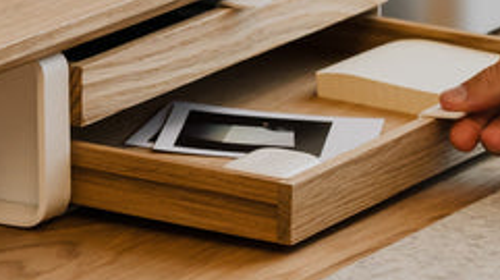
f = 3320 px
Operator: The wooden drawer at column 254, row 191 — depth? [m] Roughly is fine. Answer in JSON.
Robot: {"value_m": 2.1}
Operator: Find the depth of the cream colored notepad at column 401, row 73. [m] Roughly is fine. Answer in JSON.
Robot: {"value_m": 2.3}
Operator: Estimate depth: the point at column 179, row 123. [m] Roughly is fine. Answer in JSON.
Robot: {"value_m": 2.2}
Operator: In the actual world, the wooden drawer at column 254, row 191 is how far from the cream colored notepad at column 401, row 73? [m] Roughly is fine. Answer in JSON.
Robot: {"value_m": 0.2}
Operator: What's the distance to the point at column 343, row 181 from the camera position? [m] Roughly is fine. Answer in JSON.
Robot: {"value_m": 2.1}
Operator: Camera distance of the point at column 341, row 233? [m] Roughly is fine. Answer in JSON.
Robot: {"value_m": 2.1}
